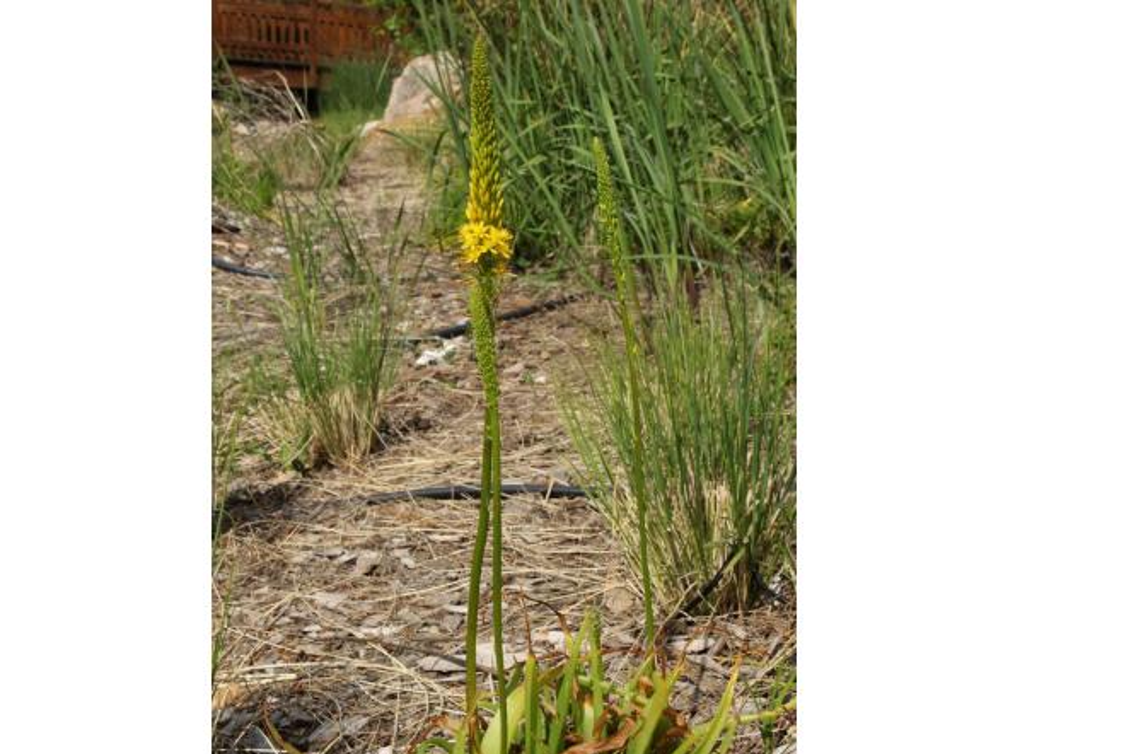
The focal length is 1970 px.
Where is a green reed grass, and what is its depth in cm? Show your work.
Location: (696, 447)
Edge pixels: (683, 301), (720, 604)
Apparent span = √((720 - 683)² + (604 - 301)²) = 305 px
Actual span ≈ 49.8 cm
Depth = focal length · actual span / apparent span = 1970 · 49.8 / 305 = 321.7 cm
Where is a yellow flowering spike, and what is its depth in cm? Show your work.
Location: (483, 145)
Edge pixels: (478, 36), (487, 224)
Apparent span = √((487 - 478)² + (224 - 36)²) = 188 px
Actual span ≈ 23.0 cm
Depth = focal length · actual span / apparent span = 1970 · 23.0 / 188 = 241.0 cm
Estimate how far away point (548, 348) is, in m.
3.99
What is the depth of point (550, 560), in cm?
333.7
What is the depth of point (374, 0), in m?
4.11
